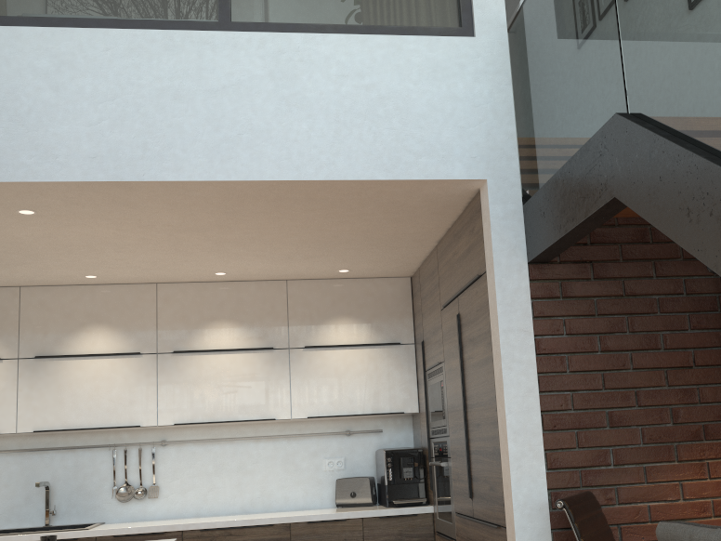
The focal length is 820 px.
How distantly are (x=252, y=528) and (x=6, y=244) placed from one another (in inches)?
85.7

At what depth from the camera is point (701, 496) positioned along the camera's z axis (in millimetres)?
3529

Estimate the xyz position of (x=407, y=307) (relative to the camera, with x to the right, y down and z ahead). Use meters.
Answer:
(0.33, 0.26, 5.71)

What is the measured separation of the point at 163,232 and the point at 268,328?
55.1 inches

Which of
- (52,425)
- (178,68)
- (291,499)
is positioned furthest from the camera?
(291,499)

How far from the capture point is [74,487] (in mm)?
5531

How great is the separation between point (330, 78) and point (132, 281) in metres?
2.38

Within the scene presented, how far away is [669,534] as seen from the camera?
2.06 meters

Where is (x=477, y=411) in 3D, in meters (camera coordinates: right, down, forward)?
(0.57, 0.69, 4.01)

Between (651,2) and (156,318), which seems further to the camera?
(156,318)

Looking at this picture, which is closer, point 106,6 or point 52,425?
point 106,6

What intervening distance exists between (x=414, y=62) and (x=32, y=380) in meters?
3.25

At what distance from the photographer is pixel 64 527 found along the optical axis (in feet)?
17.5

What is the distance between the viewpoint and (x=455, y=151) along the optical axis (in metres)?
3.76

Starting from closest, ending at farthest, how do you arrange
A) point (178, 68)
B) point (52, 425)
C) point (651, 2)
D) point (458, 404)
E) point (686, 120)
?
point (686, 120) < point (651, 2) < point (178, 68) < point (458, 404) < point (52, 425)

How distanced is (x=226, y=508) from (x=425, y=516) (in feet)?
4.57

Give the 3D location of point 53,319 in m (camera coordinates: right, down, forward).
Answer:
(-1.99, 0.32, 5.45)

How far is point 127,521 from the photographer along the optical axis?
544 cm

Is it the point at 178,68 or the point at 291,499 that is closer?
the point at 178,68

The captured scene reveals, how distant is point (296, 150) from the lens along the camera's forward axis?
145 inches

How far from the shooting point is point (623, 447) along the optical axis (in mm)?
3547

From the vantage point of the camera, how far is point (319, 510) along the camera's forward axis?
5380 mm

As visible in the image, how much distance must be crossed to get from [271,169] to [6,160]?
109cm
